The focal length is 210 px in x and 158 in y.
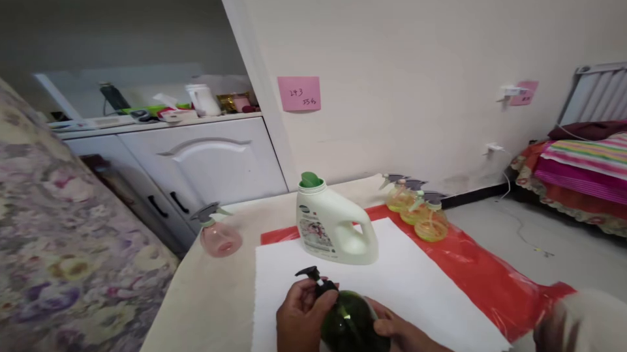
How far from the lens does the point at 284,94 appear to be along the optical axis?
27.47 inches

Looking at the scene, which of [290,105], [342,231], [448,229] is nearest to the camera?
[342,231]

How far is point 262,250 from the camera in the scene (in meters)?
0.594

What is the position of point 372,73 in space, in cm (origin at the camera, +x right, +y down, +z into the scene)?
(21.9, -49.9, 73.3)

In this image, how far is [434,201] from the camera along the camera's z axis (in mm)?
465

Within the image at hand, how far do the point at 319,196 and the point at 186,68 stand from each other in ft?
3.117

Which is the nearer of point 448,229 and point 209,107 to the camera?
point 448,229

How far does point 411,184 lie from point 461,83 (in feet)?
2.417

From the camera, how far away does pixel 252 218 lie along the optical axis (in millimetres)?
756

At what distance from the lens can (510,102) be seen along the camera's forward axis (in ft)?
2.943

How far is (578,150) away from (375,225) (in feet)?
3.433

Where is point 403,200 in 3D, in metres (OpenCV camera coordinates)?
(0.284, 0.100, 0.640)

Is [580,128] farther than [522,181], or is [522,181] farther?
[522,181]

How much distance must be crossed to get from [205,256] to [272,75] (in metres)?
0.724

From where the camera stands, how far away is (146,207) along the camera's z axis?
2.825 ft

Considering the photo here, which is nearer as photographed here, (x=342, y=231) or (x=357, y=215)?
(x=357, y=215)

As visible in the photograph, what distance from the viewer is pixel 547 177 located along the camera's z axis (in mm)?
933

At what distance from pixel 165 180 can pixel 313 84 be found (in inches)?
26.59

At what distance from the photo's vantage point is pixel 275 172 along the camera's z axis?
86.1 cm

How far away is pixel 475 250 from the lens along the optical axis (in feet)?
1.568

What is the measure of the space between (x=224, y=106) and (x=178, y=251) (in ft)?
2.850

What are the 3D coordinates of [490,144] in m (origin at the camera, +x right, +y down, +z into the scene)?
(0.964, -0.227, 1.038)

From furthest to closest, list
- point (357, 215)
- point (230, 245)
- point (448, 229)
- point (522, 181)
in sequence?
point (522, 181), point (230, 245), point (448, 229), point (357, 215)
